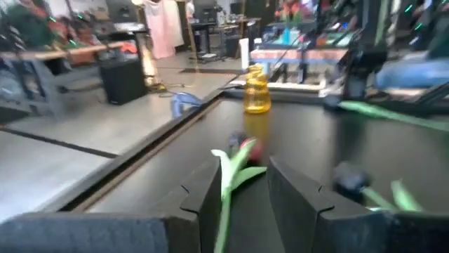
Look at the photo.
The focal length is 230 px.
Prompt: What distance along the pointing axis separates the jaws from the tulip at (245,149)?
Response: 22.9 centimeters

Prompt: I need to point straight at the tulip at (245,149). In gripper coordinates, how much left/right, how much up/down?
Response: right 1.9 centimeters and down 9.8 centimeters

